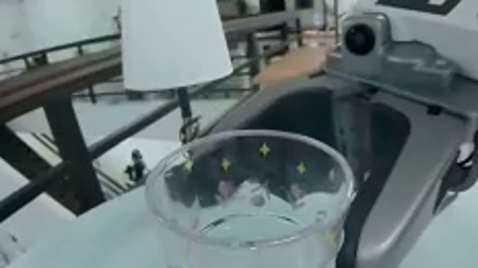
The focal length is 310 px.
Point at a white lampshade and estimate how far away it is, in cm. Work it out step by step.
Pixel: (174, 19)
Edge pixels: (121, 23), (218, 12)
Size in pixels = √((218 − 121)² + (23 − 12)²) = 98 px
True size ≈ 12.5 cm
Depth = focal length × true size ÷ size in pixels = 310 × 12.5 ÷ 98 = 39.5 cm
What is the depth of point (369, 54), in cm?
15.6
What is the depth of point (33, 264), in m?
0.41
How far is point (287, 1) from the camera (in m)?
3.01
